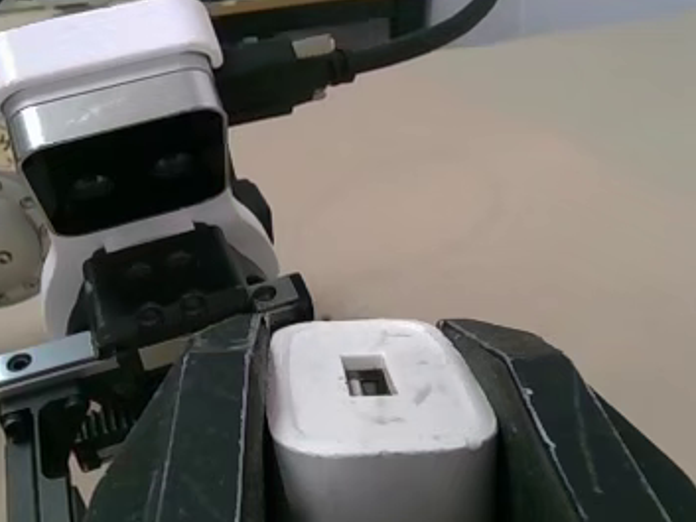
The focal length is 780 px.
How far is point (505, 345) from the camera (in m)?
0.083
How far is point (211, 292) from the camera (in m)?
0.178
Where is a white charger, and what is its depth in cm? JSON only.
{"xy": [383, 469], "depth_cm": 7.0}
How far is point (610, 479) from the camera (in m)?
0.063
